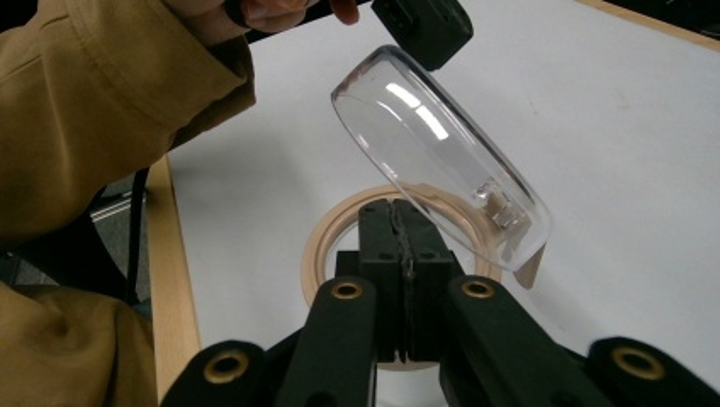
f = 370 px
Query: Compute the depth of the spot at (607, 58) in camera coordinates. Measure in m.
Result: Close to 0.359 metres.
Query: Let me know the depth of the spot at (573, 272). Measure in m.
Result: Roughly 0.228 metres from the viewpoint.
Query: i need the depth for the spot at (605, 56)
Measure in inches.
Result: Depth: 14.2 inches.
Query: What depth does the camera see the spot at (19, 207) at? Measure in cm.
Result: Roughly 26.3 centimetres.
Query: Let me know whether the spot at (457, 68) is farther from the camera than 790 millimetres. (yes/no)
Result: No.
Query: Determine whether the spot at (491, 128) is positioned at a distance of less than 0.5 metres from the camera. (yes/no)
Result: Yes.
